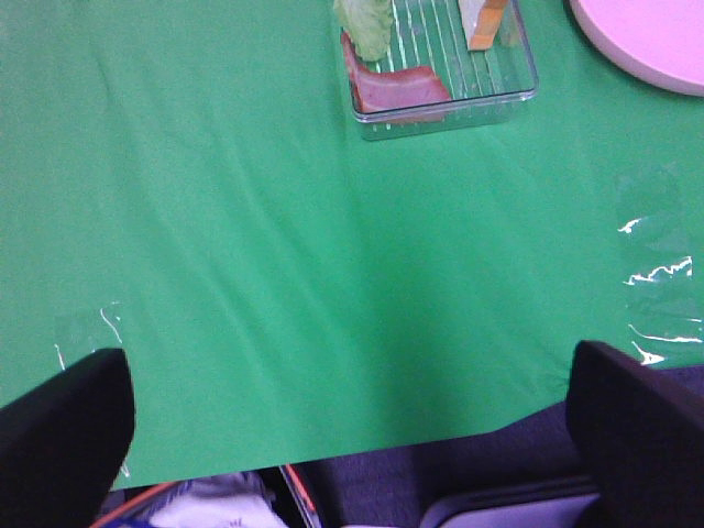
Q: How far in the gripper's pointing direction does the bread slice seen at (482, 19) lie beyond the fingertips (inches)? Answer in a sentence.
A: Looking down the gripper's axis, the fingertips are behind the bread slice seen at (482, 19) by 13.7 inches.
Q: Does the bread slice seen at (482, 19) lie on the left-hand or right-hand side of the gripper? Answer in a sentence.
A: To reach the bread slice seen at (482, 19), the hand has to go right.
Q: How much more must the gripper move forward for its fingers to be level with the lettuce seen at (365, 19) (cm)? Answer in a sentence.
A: The approach depth from the fingertips to the lettuce seen at (365, 19) is about 38.9 centimetres.
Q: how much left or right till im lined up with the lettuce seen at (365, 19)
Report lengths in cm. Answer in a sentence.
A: The lateral shift required before the jaws line up with the lettuce seen at (365, 19) is 1.9 centimetres right.
